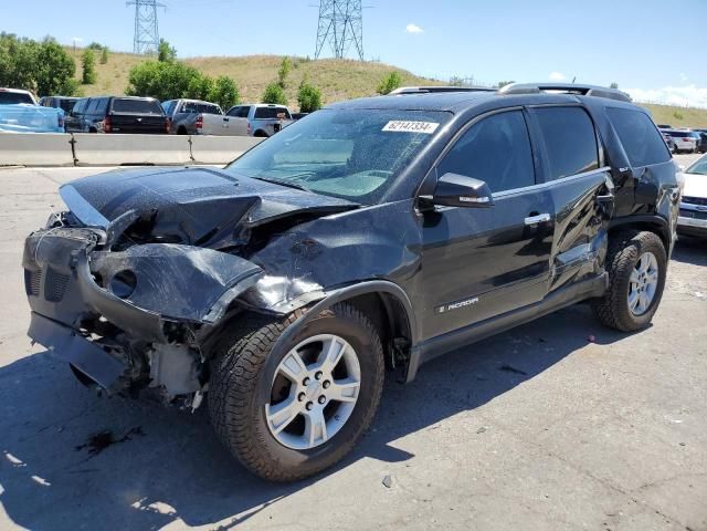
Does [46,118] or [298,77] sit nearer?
[46,118]

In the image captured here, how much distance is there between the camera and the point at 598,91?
206 inches

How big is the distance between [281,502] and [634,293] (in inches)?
145

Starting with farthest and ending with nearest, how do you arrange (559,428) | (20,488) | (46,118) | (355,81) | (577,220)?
(355,81), (46,118), (577,220), (559,428), (20,488)

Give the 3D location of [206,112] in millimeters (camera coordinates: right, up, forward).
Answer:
(-6425, 6665, 26984)

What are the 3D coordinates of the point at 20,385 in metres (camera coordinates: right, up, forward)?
(-2.08, -0.75, 3.87)

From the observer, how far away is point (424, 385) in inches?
163

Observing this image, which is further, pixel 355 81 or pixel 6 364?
pixel 355 81

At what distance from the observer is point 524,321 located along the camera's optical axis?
418cm

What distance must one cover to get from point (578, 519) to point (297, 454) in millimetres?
1334

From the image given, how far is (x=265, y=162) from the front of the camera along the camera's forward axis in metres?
4.14

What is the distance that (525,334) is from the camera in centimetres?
521

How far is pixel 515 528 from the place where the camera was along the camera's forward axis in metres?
2.78

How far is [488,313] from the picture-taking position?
383cm

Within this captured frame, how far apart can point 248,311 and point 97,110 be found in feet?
69.4

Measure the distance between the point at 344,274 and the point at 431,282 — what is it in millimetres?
655

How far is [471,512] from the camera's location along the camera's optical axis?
2869 mm

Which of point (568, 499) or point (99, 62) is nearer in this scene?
point (568, 499)

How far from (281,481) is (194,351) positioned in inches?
30.6

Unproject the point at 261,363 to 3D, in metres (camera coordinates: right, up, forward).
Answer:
(-0.40, -0.42, 2.68)

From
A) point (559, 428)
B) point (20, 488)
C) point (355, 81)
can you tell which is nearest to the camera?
point (20, 488)

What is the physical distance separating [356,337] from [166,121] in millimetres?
19982

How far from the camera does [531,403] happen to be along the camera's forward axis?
3.99 meters
